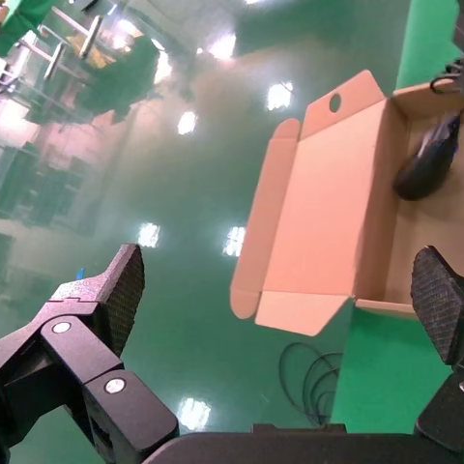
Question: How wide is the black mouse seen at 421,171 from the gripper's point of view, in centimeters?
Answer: 3.6 centimeters

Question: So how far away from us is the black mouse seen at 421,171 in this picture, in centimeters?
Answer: 43.5 centimeters

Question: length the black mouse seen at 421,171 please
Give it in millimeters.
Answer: 94 millimeters

